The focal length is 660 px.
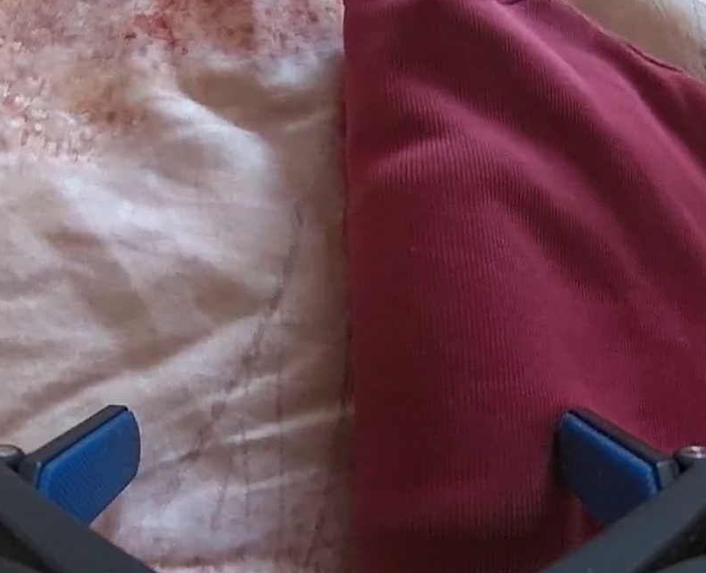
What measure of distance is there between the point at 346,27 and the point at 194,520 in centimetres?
15.4

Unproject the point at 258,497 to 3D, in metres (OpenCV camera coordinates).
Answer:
(-0.025, 0.056, 0.167)

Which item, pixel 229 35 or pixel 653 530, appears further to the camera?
pixel 229 35

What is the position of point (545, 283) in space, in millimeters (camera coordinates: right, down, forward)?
(52, -1, 170)

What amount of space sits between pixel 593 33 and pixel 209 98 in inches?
5.71

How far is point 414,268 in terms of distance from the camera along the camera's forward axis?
167 mm

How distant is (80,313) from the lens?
0.16 m

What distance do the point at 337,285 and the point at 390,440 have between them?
2.07 inches

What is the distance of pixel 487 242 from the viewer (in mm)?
166

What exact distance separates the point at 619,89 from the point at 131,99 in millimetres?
170

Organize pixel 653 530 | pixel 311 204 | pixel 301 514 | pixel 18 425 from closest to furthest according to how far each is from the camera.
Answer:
pixel 653 530 → pixel 18 425 → pixel 301 514 → pixel 311 204

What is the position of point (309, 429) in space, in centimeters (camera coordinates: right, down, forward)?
(-1.2, 4.0, 17.8)

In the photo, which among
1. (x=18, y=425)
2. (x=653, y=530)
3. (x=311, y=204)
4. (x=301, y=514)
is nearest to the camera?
(x=653, y=530)

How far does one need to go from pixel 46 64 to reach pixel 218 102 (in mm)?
57

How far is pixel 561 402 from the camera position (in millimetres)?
157

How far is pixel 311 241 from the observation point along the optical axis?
0.19 meters

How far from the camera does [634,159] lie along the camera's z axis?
195mm

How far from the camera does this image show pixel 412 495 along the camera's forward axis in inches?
5.99

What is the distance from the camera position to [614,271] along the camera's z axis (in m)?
0.18

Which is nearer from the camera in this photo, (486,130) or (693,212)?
(486,130)

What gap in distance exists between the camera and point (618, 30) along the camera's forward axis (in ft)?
0.85

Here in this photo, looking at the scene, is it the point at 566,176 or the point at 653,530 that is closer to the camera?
the point at 653,530

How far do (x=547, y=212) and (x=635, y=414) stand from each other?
0.06m
